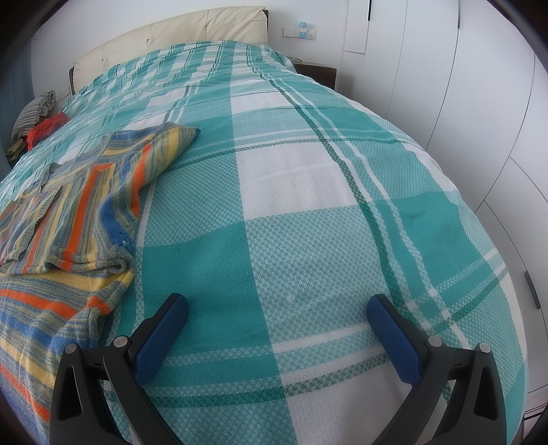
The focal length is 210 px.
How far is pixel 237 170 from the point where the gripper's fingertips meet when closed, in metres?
0.094

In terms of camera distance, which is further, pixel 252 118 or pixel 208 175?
pixel 252 118

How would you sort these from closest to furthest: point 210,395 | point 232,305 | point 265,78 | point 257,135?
point 210,395 → point 232,305 → point 257,135 → point 265,78

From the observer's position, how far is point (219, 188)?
0.143m

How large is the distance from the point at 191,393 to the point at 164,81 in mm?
1033

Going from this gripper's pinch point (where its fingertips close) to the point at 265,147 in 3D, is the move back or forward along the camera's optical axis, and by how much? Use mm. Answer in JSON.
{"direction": "forward", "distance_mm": 41}

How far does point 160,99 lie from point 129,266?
402mm

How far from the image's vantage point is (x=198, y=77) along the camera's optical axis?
2.005 feet

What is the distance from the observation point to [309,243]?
11.4cm

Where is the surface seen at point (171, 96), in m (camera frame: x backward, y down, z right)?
(-0.324, -0.284, -0.218)

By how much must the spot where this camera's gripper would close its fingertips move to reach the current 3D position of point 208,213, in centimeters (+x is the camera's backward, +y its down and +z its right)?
(-0.1, -5.0, -4.6)

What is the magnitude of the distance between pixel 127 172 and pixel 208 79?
55.8 cm

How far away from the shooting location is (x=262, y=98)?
25.3 cm

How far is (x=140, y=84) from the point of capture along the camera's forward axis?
2.358 feet

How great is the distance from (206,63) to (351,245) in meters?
1.180

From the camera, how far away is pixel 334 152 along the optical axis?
0.166 metres

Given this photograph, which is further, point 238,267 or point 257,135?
point 257,135

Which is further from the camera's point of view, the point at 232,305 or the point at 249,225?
the point at 249,225

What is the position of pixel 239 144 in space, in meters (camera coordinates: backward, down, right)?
(-0.176, -0.081, -0.034)

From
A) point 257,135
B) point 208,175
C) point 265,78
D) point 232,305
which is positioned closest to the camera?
point 232,305

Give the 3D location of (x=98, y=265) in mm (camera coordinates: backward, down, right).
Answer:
(-91, 19, -107)

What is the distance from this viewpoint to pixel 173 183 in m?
0.150

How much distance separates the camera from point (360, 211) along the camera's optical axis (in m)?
0.127

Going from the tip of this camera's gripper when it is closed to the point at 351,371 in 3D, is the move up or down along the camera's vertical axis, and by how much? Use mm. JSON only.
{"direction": "down", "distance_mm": 23}

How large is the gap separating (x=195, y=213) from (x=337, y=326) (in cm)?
10.7

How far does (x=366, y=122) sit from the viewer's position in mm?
213

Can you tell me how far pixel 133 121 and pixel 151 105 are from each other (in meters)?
0.082
